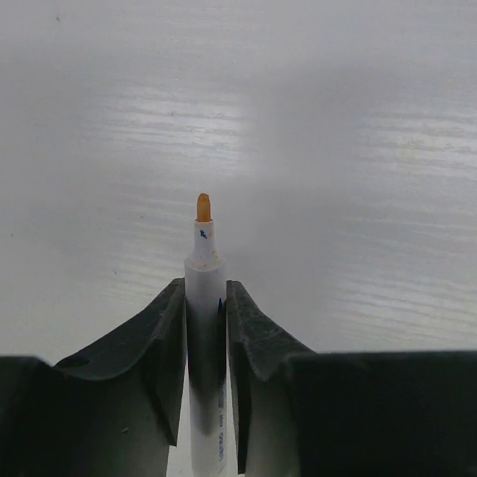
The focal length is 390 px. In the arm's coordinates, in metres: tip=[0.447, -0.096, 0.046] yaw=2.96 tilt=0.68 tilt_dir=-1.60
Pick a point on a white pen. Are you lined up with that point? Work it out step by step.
White pen: pixel (205, 270)
Going straight down, the gripper lands at: (207, 286)
Error right in the image ≈ 0.003 m
Error up in the image ≈ 0.013 m
Image right, in the arm's axes = (cos(yaw), sin(yaw)) = (cos(2.96), sin(2.96)) = (-0.984, 0.181)
Image up, in the arm's axes = (-sin(yaw), cos(yaw)) = (-0.181, -0.984)
Move = error right · image right + error up · image up = 0.003 · (-0.984, 0.181) + 0.013 · (-0.181, -0.984) = (-0.005, -0.012) m
New position = tip + move = (0.447, -0.096) + (-0.005, -0.012) = (0.442, -0.108) m
Distance to move = √((-0.005)² + (-0.012)²) = 0.013 m
Lined up (within 0.02 m)? 0.013 < 0.02, so yes
